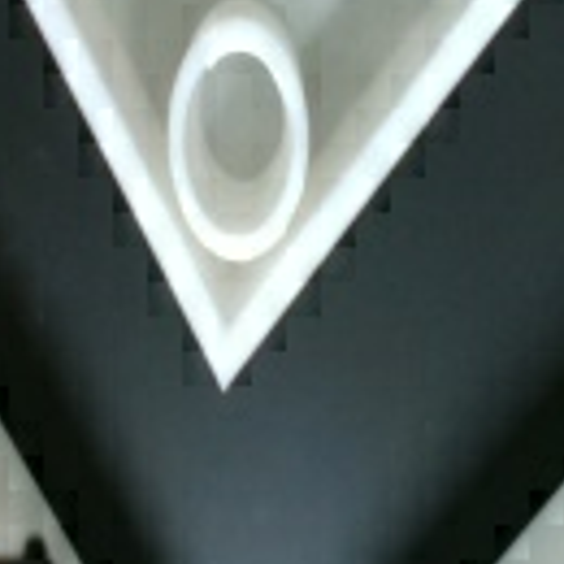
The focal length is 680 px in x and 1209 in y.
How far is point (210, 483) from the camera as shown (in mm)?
205

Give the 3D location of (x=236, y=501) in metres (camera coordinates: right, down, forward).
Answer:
(-0.014, 0.037, 0.206)

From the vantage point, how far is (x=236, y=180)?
188mm

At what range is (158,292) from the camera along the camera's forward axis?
0.639ft

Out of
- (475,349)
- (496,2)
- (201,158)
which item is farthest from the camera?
(475,349)

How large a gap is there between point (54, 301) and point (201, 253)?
5.1cm

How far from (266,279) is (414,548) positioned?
0.077m

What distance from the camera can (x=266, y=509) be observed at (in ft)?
0.678

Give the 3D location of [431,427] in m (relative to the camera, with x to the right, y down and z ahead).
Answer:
(0.045, 0.024, 0.204)

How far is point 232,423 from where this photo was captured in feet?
0.660

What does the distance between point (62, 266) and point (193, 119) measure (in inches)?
1.92

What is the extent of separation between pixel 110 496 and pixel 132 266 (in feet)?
0.134

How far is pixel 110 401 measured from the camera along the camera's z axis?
0.200m

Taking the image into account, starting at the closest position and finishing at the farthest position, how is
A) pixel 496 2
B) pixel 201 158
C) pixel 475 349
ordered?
pixel 496 2 < pixel 201 158 < pixel 475 349

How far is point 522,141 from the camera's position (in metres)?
0.190

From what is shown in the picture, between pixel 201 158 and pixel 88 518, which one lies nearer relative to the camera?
pixel 201 158

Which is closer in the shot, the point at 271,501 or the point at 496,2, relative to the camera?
the point at 496,2

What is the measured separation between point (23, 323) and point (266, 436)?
0.071 meters

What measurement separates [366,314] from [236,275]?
1.68 inches

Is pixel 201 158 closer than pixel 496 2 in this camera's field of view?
No

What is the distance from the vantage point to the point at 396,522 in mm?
209

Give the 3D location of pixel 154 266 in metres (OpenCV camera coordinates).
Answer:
(-0.036, -0.002, 0.193)

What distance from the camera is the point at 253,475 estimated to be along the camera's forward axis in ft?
0.671
